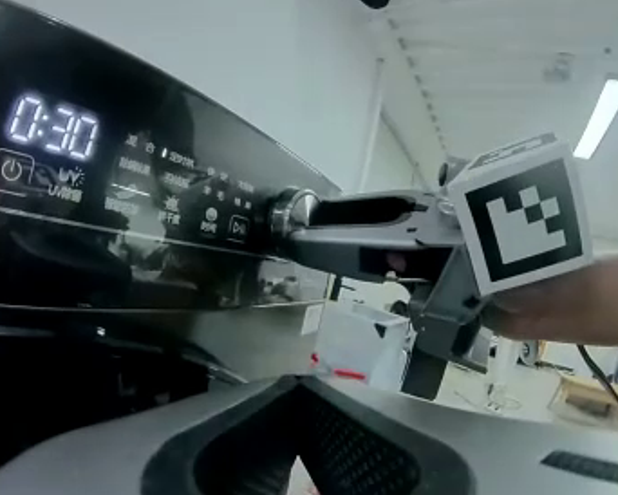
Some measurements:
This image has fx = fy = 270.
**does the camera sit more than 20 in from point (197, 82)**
yes

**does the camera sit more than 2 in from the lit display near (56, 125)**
yes

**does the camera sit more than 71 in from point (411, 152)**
yes

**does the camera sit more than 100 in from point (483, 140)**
yes

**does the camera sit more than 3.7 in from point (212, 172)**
yes

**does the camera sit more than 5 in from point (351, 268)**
yes

